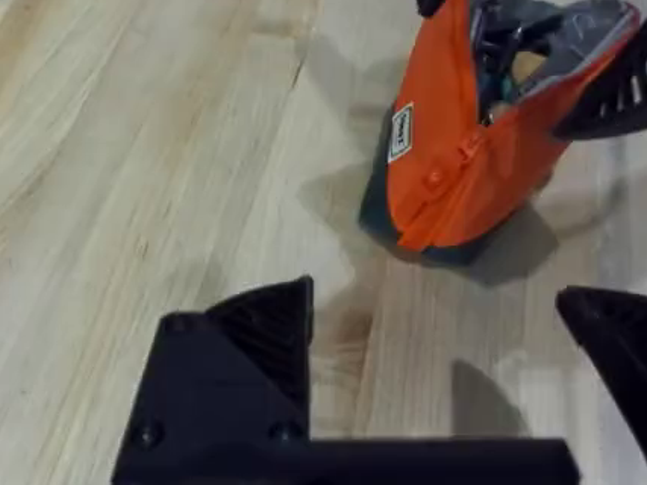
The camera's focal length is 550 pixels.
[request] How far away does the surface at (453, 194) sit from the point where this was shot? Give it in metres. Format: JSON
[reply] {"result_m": 0.301}
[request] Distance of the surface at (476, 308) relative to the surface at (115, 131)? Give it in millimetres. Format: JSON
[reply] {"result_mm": 267}
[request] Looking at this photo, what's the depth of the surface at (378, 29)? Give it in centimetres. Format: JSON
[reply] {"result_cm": 44.2}
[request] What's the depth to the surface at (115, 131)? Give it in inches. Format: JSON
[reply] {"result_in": 14.9}
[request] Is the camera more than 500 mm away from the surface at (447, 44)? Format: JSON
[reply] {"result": false}
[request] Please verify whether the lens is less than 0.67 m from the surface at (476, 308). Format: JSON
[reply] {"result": true}
